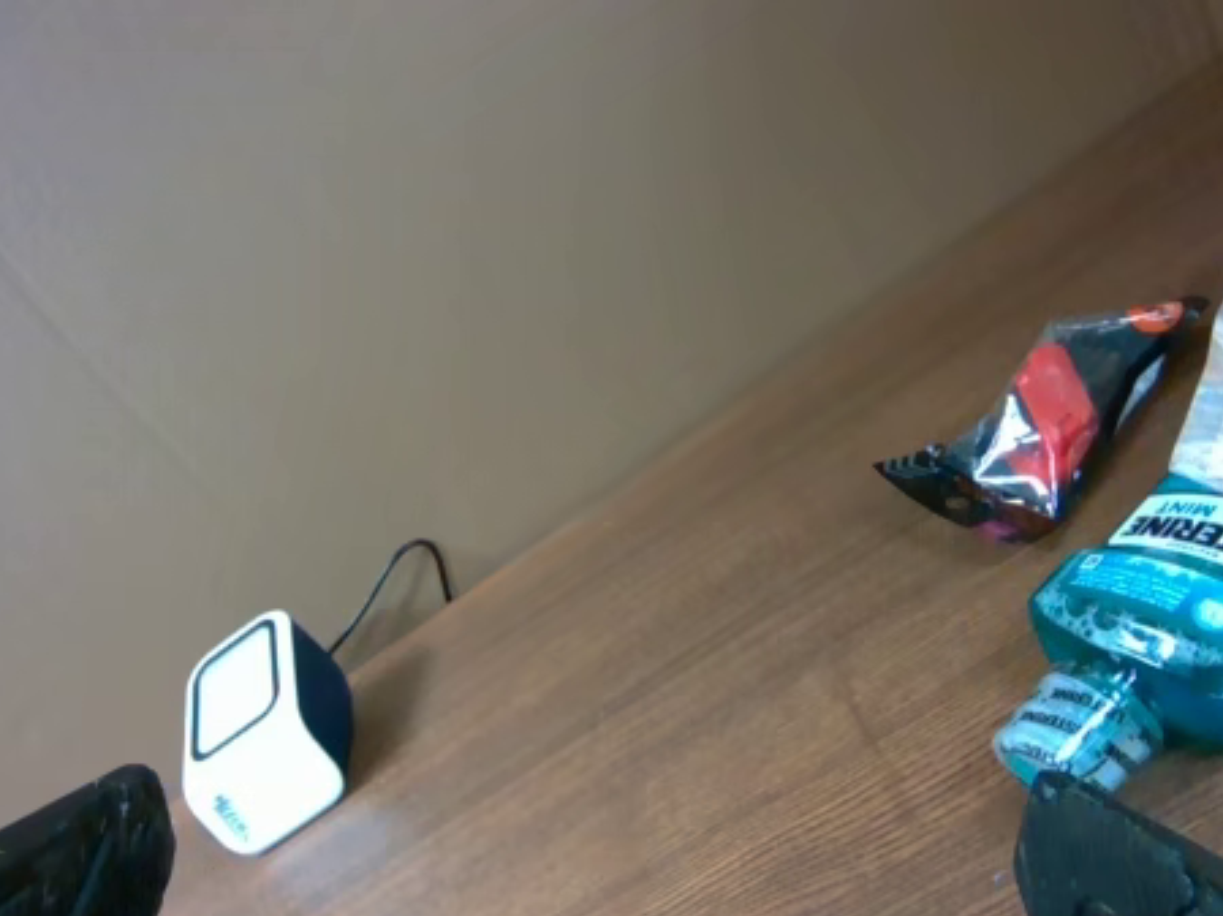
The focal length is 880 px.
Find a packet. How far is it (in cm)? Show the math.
Location: (993, 479)
Edges: (942, 514), (1202, 300)
Size in pixels = √((1202 − 942)² + (514 − 300)²) = 337 px
Actual size ≈ 13.9 cm
Distance = focal length × actual size ÷ size in pixels = 880 × 13.9 ÷ 337 = 36.3 cm
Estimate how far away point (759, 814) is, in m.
0.326
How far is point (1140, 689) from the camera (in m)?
0.248
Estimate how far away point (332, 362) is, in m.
0.595
